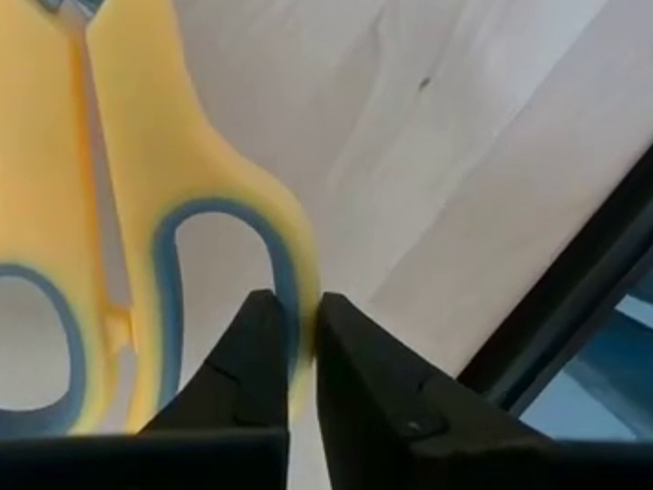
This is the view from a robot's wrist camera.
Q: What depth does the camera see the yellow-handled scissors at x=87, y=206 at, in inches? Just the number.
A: 3.6
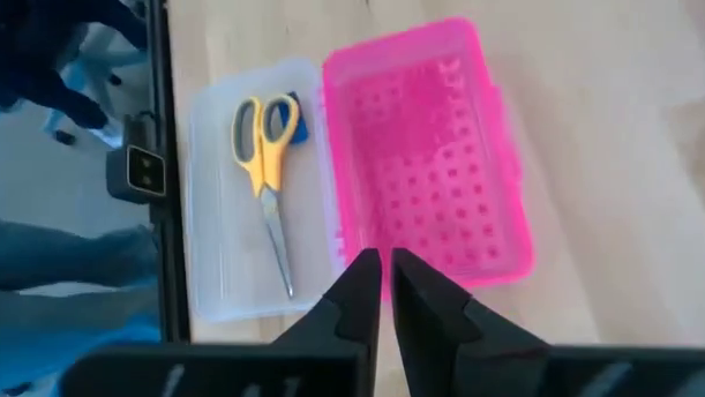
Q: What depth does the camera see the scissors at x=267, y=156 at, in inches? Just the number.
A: 13.5
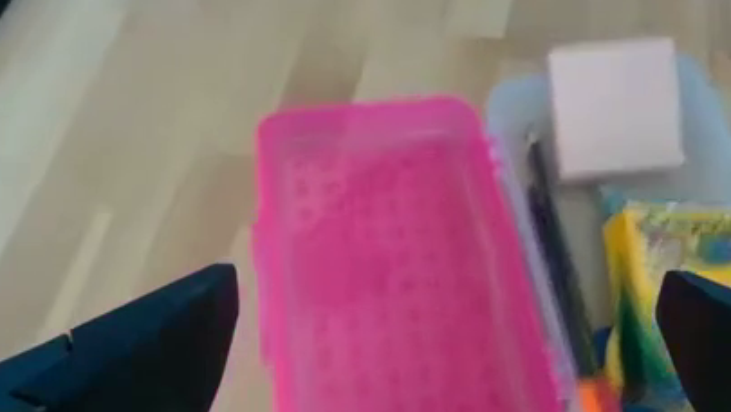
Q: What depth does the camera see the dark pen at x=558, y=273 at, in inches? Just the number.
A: 12.2
